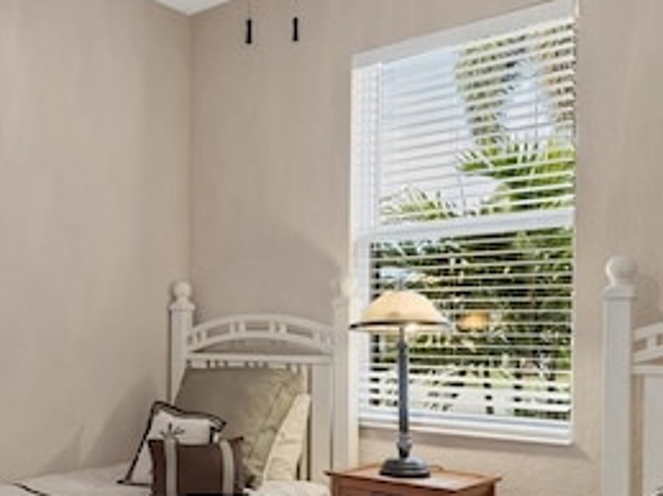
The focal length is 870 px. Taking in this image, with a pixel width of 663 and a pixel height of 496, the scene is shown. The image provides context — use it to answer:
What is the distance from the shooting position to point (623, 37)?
11.1ft

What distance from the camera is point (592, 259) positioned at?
3.36 meters

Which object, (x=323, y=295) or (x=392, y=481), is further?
(x=323, y=295)

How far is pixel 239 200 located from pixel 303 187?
0.39 m

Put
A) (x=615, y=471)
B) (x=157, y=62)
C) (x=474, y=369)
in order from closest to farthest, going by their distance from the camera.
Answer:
(x=615, y=471), (x=474, y=369), (x=157, y=62)

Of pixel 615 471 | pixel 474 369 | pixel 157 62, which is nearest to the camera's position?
pixel 615 471

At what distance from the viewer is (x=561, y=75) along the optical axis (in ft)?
11.6

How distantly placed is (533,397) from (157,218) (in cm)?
197

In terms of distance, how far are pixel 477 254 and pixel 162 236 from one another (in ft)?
5.14

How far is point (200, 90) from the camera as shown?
4552mm

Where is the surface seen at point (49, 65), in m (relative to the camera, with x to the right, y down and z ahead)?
(-1.25, -0.82, 3.81)

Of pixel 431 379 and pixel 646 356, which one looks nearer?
pixel 646 356

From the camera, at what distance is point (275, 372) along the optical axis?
3.81 m

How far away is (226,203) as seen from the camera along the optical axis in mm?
4372

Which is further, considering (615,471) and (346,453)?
(346,453)

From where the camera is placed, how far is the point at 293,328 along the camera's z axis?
405 cm

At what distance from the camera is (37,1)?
12.4ft

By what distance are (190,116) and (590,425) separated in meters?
2.47

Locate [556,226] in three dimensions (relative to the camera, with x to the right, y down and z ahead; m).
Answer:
(0.80, -0.06, 3.50)

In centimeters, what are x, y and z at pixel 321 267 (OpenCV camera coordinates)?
(-6, 9, 399)

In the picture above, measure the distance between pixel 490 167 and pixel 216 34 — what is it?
1.65 metres

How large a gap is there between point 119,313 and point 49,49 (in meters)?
1.23

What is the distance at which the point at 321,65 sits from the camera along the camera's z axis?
410 cm
